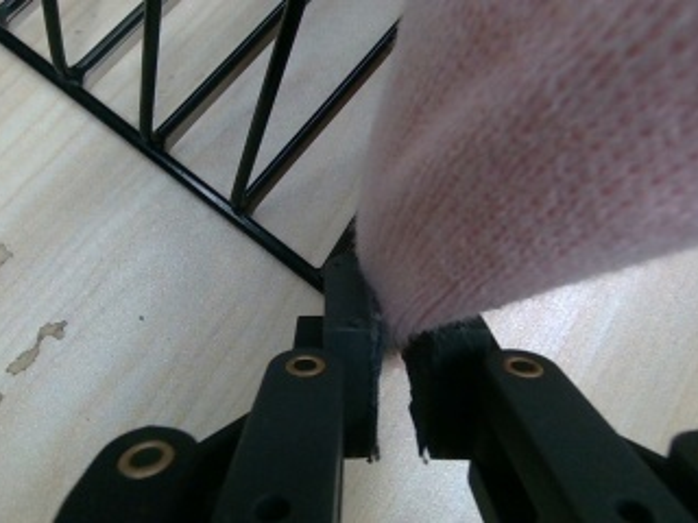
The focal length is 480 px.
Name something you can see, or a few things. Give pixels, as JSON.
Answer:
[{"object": "cloth", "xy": [579, 164]}]

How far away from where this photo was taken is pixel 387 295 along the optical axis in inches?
3.48

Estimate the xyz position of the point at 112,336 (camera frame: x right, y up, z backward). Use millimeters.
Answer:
(-66, -21, -130)

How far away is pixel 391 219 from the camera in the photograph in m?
0.079

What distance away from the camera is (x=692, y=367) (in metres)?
0.146

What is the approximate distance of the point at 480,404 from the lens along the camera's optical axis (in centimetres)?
7.5

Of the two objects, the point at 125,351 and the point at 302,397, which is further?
the point at 125,351

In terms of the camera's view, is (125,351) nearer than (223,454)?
No

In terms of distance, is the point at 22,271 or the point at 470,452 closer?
the point at 470,452

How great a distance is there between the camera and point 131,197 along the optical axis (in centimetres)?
13.7

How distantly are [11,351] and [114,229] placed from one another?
4.2cm

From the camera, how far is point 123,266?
0.133 m

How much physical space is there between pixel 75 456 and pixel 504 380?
115mm

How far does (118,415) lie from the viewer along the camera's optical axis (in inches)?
4.97

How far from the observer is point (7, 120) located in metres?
0.138

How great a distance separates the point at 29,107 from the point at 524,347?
16.5 cm

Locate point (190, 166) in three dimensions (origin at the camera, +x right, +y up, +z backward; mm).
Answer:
(-47, 28, -141)

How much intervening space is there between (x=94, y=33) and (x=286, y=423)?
14.6 centimetres
